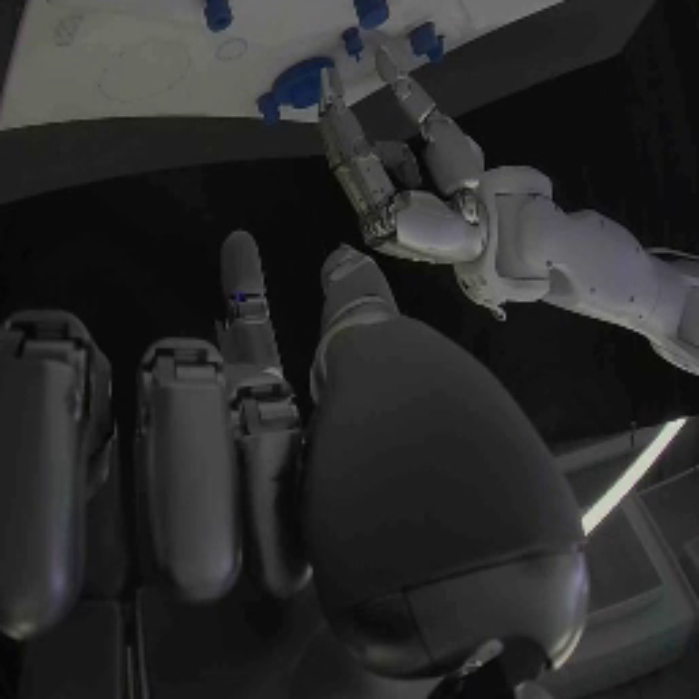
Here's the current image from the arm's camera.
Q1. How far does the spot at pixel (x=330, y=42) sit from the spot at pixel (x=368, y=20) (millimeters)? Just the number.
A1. 126

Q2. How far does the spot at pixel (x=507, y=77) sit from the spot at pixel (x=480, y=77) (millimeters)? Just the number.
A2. 94

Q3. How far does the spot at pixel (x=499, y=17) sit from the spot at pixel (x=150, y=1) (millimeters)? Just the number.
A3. 327

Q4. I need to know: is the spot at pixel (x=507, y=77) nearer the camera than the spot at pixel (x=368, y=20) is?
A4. no

